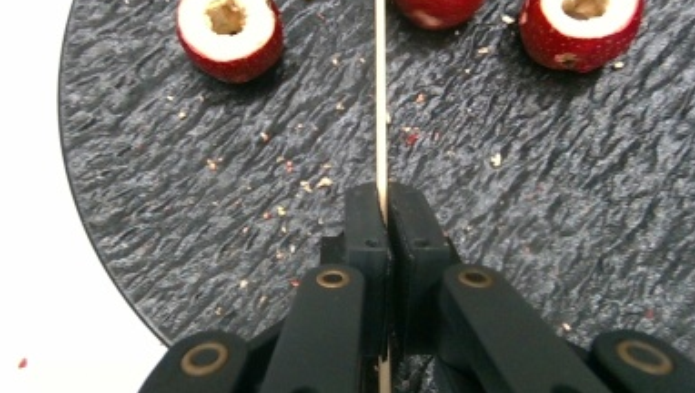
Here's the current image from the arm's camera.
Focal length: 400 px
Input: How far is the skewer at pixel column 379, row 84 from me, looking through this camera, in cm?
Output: about 12.3 centimetres
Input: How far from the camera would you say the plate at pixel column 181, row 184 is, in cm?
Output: about 11.3 centimetres
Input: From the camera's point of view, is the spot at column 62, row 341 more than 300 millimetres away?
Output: no
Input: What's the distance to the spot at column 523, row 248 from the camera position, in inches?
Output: about 4.4 inches
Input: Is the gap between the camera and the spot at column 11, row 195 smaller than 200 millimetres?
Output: yes
